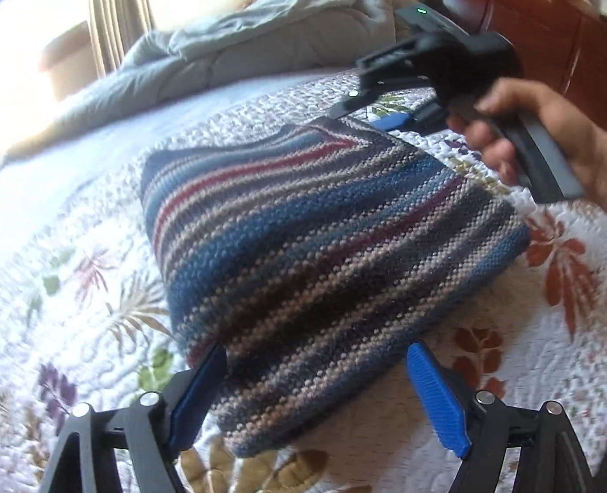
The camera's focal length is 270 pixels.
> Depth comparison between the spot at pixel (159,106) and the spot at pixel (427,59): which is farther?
the spot at pixel (159,106)
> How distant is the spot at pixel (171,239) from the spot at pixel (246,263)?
6.5 cm
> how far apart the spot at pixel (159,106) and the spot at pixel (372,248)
70.5 cm
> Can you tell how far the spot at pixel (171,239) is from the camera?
16.9 cm
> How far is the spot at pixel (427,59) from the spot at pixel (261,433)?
26.1 cm
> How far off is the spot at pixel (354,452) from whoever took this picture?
14.2 cm
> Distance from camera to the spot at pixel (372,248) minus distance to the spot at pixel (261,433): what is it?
5.0 cm
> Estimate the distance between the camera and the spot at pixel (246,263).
14.7 cm
